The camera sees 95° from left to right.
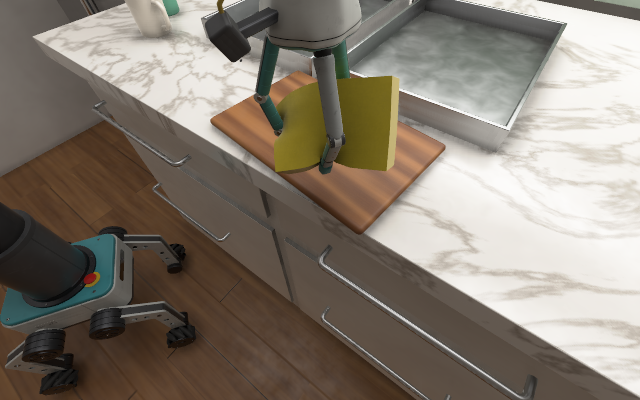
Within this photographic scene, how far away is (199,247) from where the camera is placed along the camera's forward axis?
54.66 inches

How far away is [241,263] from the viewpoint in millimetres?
1278

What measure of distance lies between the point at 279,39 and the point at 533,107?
526mm

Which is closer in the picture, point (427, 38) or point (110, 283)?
point (427, 38)

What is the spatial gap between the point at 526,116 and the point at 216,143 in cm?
54.4

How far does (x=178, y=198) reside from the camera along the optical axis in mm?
1176

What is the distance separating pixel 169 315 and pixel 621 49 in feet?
4.717

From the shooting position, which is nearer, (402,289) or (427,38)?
(402,289)

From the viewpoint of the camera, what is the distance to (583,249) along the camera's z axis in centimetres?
36.3

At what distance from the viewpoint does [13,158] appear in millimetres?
1696

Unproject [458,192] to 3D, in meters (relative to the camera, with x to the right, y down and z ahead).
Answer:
(0.198, -0.011, 0.421)

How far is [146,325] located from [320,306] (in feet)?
2.494

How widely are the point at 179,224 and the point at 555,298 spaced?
1.495 m

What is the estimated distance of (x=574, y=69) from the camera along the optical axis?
610 mm

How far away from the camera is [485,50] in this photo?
2.135 feet

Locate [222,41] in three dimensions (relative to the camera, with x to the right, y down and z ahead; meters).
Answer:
(-0.063, -0.103, 0.191)

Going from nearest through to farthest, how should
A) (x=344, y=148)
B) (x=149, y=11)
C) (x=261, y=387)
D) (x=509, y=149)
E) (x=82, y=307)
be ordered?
1. (x=344, y=148)
2. (x=509, y=149)
3. (x=149, y=11)
4. (x=82, y=307)
5. (x=261, y=387)

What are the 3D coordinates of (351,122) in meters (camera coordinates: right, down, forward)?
(0.033, -0.080, 0.305)

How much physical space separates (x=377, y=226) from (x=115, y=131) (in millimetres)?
2131

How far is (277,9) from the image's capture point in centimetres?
21.1

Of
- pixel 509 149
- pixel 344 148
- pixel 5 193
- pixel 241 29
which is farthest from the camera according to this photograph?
pixel 5 193

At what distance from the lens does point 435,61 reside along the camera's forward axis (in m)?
0.626
